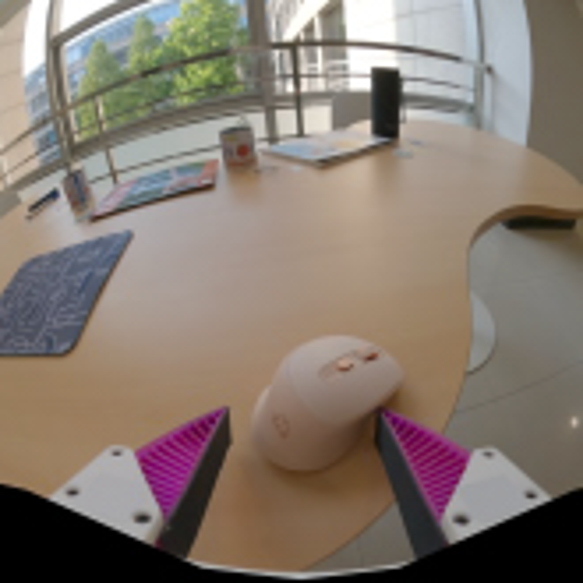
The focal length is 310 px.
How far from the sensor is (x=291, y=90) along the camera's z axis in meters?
1.645

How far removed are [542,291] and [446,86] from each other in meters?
1.550

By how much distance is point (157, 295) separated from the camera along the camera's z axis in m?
0.322

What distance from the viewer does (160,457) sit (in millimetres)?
100

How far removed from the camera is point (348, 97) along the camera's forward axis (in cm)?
132.9

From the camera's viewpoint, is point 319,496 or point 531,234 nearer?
point 319,496

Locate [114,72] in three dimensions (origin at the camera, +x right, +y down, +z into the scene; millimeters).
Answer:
(-1193, -1470, 1378)

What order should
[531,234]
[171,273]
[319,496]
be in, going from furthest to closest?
[531,234], [171,273], [319,496]

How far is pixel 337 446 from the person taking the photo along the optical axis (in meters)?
0.169

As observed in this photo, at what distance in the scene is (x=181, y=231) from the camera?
16.81 inches

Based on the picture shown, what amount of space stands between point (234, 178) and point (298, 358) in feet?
1.555

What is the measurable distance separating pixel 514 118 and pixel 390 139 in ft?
5.191

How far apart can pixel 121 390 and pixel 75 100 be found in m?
2.288

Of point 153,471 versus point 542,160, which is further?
point 542,160

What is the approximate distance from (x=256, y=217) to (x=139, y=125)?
1.879 m

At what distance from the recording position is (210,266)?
0.350 meters

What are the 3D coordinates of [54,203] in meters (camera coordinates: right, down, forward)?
(-0.755, -0.286, 0.730)

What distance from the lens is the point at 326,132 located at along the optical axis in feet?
2.570

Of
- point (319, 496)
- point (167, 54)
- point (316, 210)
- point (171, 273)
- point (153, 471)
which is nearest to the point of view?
point (153, 471)

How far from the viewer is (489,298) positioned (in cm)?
132.4

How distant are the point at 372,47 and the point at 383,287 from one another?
1.932 meters

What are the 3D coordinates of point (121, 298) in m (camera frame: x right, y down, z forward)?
(-0.199, 0.007, 0.324)

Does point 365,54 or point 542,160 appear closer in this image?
point 542,160
